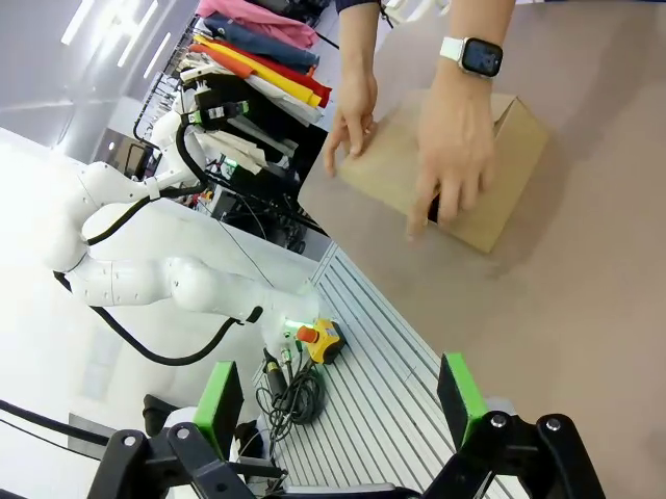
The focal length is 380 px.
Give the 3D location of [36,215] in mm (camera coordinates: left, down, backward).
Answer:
(1547, -220, -1532)

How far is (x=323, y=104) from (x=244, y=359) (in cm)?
151.3

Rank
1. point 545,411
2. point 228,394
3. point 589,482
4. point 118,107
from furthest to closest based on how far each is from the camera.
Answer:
point 118,107, point 545,411, point 228,394, point 589,482

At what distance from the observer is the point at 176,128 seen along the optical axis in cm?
78.3

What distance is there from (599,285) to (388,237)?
377mm

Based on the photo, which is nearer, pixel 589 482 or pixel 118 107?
pixel 589 482

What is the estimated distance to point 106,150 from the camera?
17.834 ft

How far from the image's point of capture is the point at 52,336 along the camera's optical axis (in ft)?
5.77

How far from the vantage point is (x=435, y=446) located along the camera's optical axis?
0.56 meters

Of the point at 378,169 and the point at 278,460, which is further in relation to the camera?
the point at 278,460

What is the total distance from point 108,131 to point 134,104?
651mm

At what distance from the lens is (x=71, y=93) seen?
3.03 meters

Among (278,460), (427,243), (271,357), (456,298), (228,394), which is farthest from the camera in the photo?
(271,357)

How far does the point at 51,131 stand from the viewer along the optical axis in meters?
3.00

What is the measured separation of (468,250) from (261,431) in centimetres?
94.5

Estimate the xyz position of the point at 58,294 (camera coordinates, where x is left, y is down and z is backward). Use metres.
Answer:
(1.531, 0.207, -1.708)

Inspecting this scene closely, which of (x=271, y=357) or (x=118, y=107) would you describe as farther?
(x=118, y=107)

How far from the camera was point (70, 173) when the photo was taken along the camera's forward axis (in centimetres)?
157.6

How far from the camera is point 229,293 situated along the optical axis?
2.750 ft

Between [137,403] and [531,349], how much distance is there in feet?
8.17

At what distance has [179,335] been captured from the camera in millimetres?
1990

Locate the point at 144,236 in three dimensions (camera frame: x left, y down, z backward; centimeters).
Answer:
(97.8, -11.0, -178.7)

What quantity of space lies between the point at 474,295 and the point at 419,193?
0.507 feet
